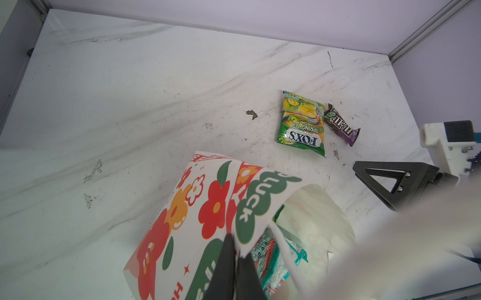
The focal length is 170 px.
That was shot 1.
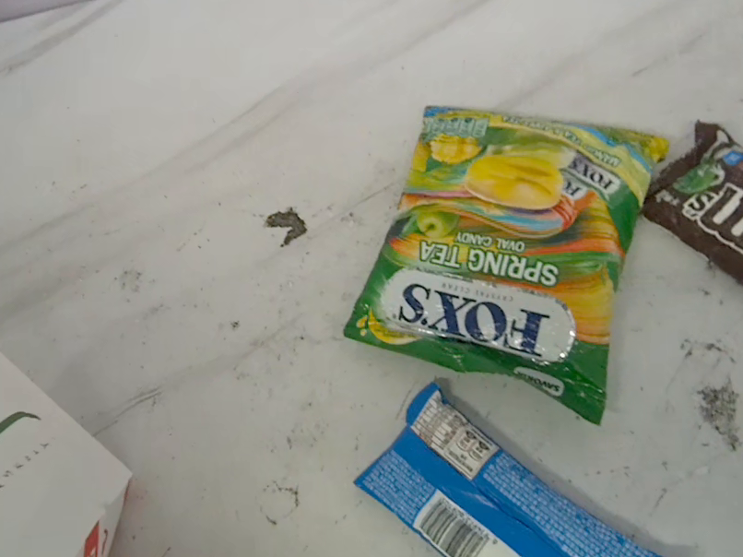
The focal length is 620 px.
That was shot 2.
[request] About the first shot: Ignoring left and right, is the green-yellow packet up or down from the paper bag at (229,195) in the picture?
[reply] Up
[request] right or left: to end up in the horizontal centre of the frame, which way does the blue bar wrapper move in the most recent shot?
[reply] Left
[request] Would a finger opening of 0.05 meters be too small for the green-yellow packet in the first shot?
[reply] Yes
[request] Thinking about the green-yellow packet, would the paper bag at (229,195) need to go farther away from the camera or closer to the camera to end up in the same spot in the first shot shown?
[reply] Farther
